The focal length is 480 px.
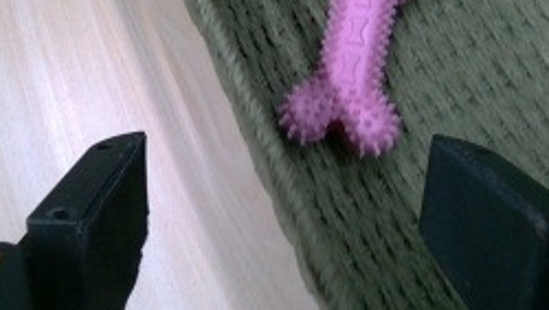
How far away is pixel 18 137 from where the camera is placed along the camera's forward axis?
0.899ft

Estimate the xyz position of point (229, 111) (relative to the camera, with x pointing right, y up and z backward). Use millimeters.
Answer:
(-26, 25, -268)

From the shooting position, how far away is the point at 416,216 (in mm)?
249

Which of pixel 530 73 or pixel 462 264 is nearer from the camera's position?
pixel 462 264

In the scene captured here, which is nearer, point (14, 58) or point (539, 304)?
point (539, 304)

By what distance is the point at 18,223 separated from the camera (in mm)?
264

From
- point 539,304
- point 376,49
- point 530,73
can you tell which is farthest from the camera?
point 530,73

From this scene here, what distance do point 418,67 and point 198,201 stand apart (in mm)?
140

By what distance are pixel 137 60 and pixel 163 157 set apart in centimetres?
6.2

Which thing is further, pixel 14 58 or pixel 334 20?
pixel 14 58

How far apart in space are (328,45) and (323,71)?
0.59 inches

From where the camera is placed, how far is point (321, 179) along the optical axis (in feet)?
0.832

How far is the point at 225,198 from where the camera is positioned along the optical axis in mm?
260

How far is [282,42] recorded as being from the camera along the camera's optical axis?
0.270 metres

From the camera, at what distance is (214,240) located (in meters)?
0.256

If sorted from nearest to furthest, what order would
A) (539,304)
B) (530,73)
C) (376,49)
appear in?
(539,304) → (376,49) → (530,73)

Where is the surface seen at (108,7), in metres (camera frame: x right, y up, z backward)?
(-0.103, 0.092, -0.286)

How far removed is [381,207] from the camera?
0.820 ft

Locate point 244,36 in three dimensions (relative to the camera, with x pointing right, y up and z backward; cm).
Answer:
(-1.7, 6.9, -27.2)

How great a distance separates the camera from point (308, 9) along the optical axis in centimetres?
27.4

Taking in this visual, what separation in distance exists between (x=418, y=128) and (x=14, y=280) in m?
0.227

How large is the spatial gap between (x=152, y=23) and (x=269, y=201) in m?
0.129

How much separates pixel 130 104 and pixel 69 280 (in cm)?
21.8
